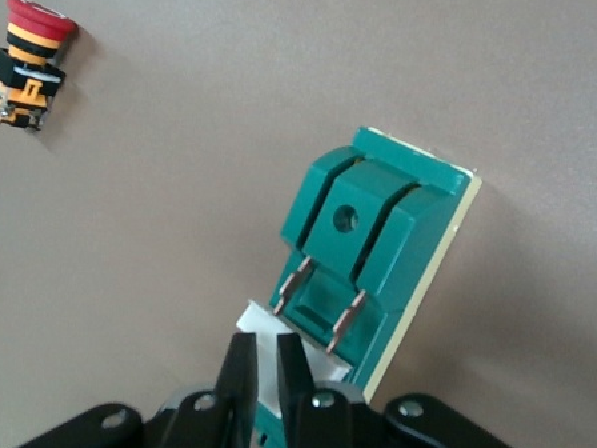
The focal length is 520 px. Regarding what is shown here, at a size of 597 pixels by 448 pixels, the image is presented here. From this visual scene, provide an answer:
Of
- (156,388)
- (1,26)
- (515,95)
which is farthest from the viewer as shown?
(1,26)

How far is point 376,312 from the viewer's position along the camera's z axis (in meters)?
0.171

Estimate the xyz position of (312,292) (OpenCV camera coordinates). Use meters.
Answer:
(0.005, 0.024, 0.181)

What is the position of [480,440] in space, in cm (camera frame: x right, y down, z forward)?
(3.7, 4.4, 10.7)

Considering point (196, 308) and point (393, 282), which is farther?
point (196, 308)

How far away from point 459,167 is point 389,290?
5.2 centimetres

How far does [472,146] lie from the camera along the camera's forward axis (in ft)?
0.620

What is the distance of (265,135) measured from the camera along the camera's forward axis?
0.238 m

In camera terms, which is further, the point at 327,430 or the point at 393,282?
the point at 393,282

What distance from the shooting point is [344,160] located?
6.83 inches

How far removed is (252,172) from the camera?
241 millimetres

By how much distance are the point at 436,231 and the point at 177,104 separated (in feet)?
0.530

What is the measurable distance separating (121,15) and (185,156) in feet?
0.349

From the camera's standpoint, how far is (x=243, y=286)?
0.786 feet

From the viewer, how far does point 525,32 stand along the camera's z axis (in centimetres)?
18.1

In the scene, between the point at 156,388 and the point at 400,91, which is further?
the point at 156,388

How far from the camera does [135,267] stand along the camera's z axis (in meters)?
0.277

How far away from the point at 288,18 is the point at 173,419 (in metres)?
0.184

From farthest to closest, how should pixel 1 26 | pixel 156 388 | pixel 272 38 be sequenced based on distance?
1. pixel 1 26
2. pixel 156 388
3. pixel 272 38

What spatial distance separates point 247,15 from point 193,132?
0.064m

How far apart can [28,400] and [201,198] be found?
0.177m

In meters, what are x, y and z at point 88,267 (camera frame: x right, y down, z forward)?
(-0.120, 0.024, 0.297)

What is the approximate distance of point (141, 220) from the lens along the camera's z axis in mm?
277
